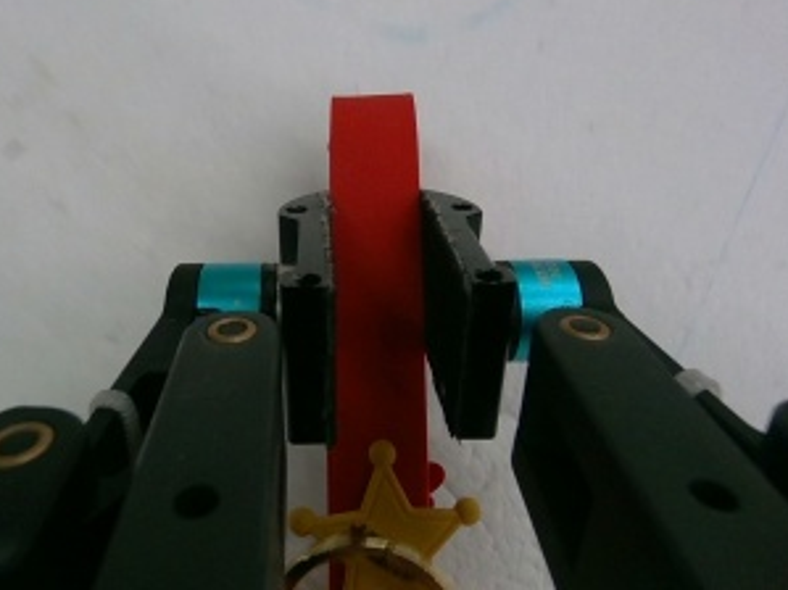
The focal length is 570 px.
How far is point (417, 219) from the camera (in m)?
0.10
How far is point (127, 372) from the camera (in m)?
0.08
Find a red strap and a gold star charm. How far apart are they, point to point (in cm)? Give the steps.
Red strap: at (372, 140), depth ≈ 10.8 cm
Gold star charm: at (386, 538), depth ≈ 9.2 cm
Difference in the image plane ≈ 6.8 cm
Depth difference = 10.8 - 9.2 = 1.6 cm
Straight-line distance = √(difference in the image plane² + depth difference²) = √(6.8² + 1.6²) = 7.0 cm
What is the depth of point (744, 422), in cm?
6.6
